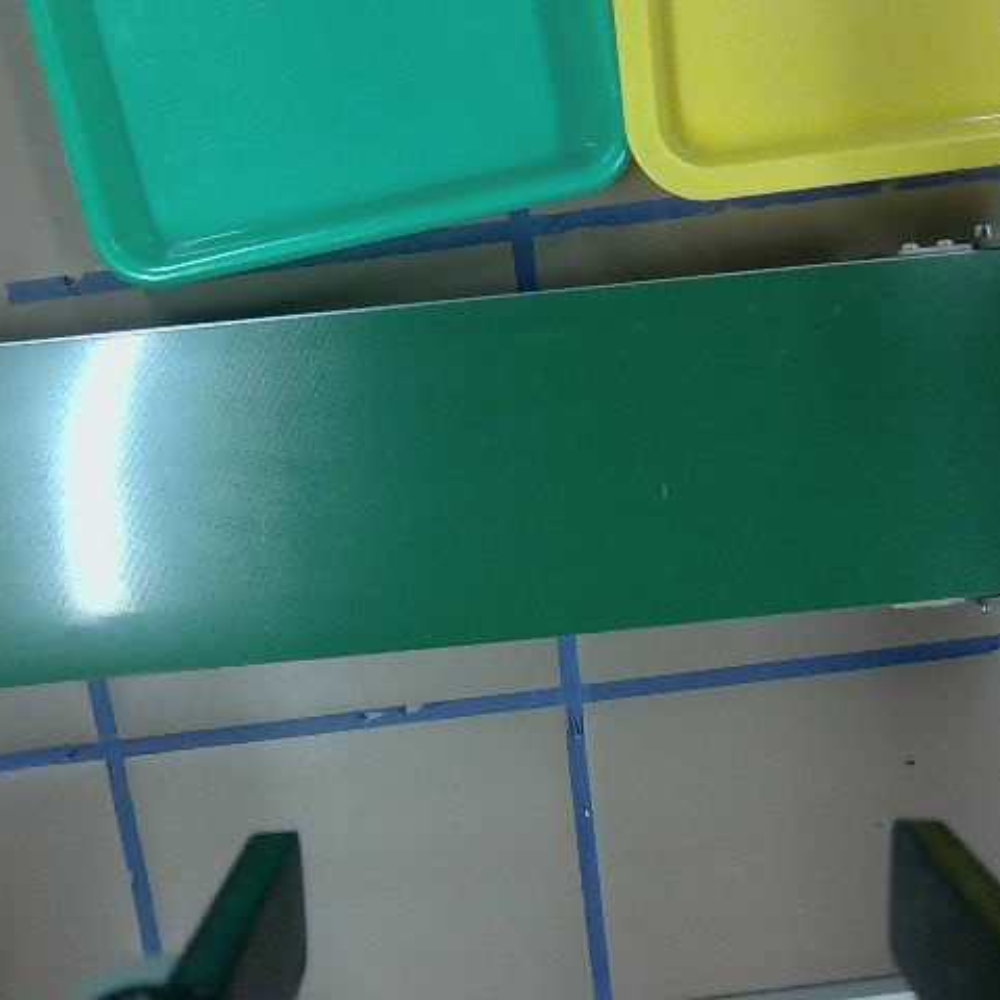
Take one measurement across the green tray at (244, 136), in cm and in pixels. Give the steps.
Physical size ≈ 24.8 cm
Edge pixels: (65, 142), (623, 142)
Apparent size = 623 - 65 = 558 px
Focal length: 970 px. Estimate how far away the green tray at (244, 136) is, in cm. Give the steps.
Depth = focal length · physical size / apparent size = 970 · 24.8 / 558 = 43.1 cm
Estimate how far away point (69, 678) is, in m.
0.426
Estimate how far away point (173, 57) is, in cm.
44.5
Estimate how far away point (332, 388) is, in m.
0.407
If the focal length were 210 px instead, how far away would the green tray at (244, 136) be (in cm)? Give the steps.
Depth = focal length · physical size / apparent size = 210 · 24.8 / 558 = 9.3 cm
